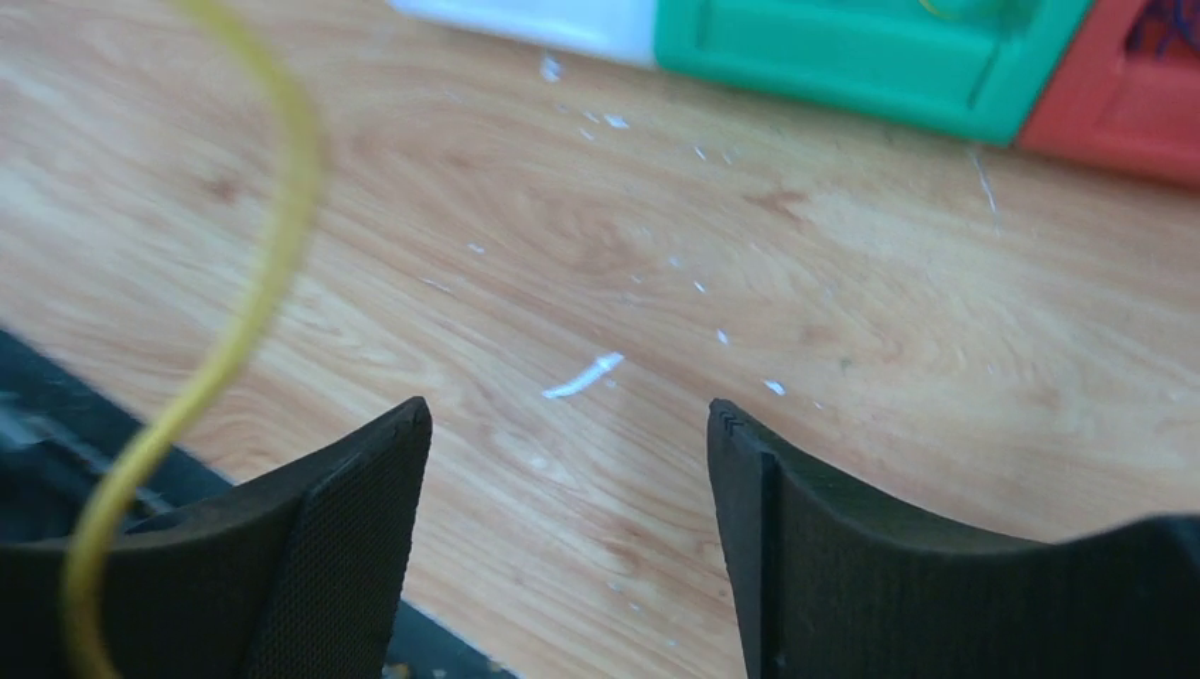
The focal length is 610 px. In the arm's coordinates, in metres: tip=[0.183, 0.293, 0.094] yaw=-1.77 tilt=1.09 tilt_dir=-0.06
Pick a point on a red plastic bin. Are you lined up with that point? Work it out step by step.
Red plastic bin: at (1114, 119)
Where the gripper would land if it went straight down: (634, 433)
Gap right in the image ≈ 0.148 m
Gap up in the image ≈ 0.085 m
Image right, in the arm's axes = (cos(yaw), sin(yaw)) = (cos(-1.77), sin(-1.77)) = (-0.198, -0.980)
Image up, in the arm's axes = (-sin(yaw), cos(yaw)) = (0.980, -0.198)
Move = gap right × image right + gap up × image up = 0.148 × (-0.198, -0.980) + 0.085 × (0.980, -0.198) = (0.054, -0.162) m
New position = tip + move = (0.183, 0.293) + (0.054, -0.162) = (0.237, 0.131) m
Distance to move = √(0.054² + (-0.162)²) = 0.171 m
Lined up (within 0.02 m)? 0.171 ≥ 0.02, so no
